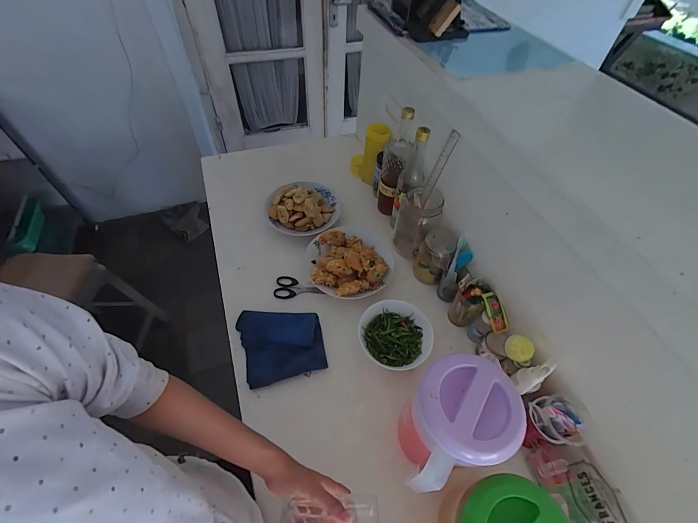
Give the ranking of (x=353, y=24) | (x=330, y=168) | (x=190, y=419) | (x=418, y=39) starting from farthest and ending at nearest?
(x=353, y=24) → (x=330, y=168) → (x=418, y=39) → (x=190, y=419)

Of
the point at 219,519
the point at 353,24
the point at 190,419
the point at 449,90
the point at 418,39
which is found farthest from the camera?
the point at 353,24

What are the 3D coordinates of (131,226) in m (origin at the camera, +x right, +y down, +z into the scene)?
(-1.135, -0.180, 1.699)

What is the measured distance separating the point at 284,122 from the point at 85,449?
181.8cm

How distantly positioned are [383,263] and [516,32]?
0.663m

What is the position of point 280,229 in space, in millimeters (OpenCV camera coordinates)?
(-171, -80, 811)

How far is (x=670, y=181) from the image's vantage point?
2.219 ft

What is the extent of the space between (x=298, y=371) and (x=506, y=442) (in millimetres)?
375

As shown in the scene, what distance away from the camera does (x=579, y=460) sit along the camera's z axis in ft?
1.643

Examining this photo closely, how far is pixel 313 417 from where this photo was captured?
0.606m

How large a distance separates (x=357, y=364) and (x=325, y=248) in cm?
28.2

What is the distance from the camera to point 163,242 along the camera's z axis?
1.702 metres

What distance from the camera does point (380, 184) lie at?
0.852 metres

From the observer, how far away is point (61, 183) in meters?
1.522

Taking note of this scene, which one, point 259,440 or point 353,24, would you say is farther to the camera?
point 353,24

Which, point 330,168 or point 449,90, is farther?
point 330,168

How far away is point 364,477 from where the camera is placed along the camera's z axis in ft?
1.835

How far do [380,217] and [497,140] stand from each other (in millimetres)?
352

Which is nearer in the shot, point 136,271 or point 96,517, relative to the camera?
point 96,517

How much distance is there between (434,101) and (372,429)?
649 millimetres

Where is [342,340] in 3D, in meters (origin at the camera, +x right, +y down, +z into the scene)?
(-0.014, 0.164, 0.676)

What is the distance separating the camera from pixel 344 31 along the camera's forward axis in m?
1.529

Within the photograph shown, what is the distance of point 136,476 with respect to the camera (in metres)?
0.221
